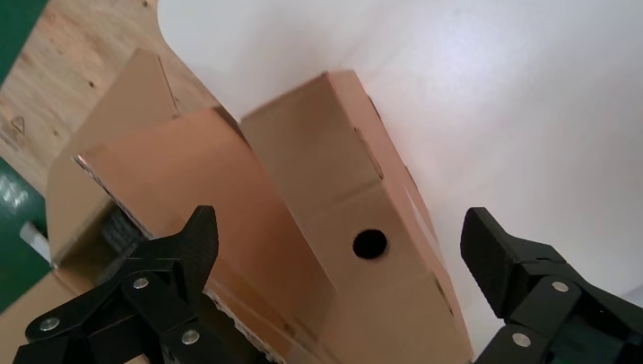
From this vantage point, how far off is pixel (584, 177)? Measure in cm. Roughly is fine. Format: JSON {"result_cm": 40}
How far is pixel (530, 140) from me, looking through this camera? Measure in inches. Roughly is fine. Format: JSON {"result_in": 15}
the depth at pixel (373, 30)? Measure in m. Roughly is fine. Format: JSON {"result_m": 0.36}
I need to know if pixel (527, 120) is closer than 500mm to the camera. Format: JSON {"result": true}
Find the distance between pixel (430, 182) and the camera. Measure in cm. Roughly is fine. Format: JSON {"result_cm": 41}
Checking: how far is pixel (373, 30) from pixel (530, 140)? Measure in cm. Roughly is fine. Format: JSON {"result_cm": 19}
